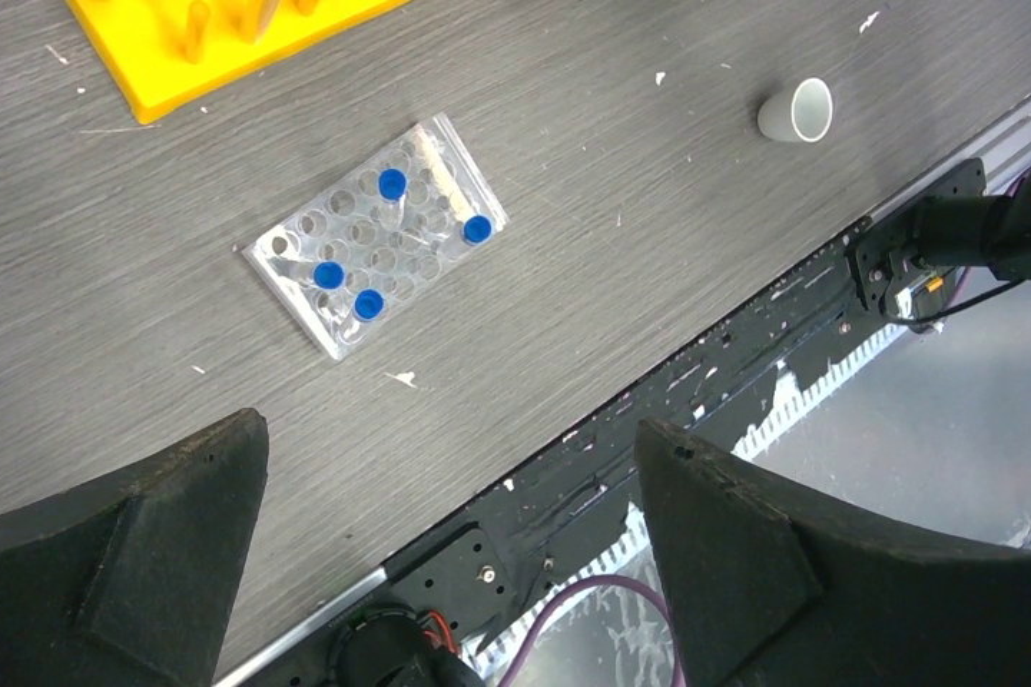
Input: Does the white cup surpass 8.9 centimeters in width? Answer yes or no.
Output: No.
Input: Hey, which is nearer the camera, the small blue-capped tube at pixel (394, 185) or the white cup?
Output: small blue-capped tube
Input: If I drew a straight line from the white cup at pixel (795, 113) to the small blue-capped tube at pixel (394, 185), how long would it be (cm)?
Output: 33.6
